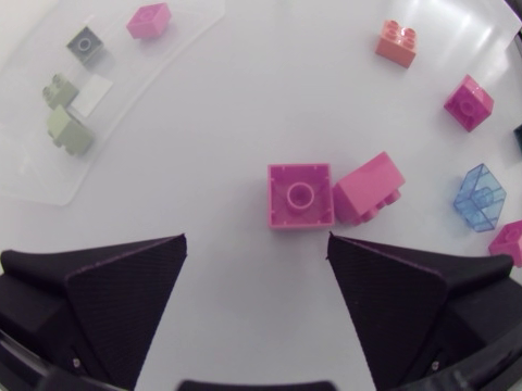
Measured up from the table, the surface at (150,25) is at 0.8 inches.
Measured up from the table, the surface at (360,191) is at 1.2 inches.
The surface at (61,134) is 1.3 inches above the table.
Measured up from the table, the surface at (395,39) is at 0.7 inches.
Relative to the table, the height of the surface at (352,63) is 0.0 inches.
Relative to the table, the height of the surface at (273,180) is 0.8 inches.
